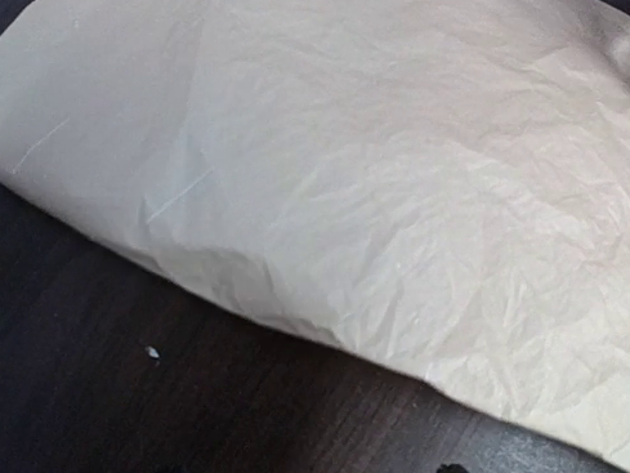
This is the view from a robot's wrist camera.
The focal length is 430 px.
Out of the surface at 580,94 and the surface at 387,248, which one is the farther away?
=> surface at 580,94
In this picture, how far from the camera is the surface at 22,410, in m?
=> 0.14
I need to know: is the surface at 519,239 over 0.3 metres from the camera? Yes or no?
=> No
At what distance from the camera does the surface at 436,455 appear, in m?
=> 0.14
